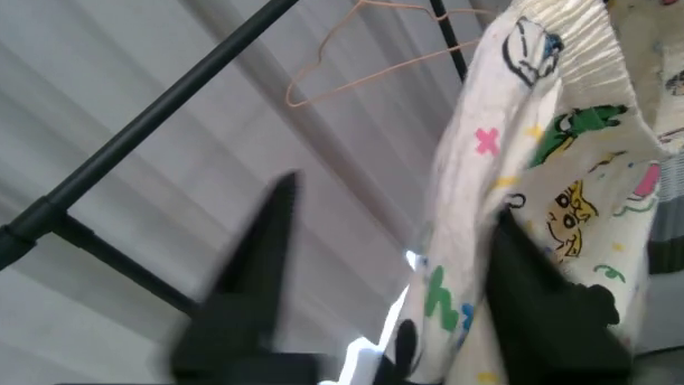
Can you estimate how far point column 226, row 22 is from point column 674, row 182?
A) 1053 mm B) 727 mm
A) 1053 mm
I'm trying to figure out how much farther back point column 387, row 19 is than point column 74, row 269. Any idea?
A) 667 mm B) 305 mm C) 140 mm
B) 305 mm
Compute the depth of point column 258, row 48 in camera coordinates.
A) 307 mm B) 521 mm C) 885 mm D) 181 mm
C) 885 mm
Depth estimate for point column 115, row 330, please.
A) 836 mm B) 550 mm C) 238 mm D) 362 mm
A) 836 mm
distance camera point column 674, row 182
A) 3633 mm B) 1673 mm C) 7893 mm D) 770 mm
D) 770 mm
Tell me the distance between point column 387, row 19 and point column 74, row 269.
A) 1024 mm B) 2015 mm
A) 1024 mm
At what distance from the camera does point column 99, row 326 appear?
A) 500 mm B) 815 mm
B) 815 mm
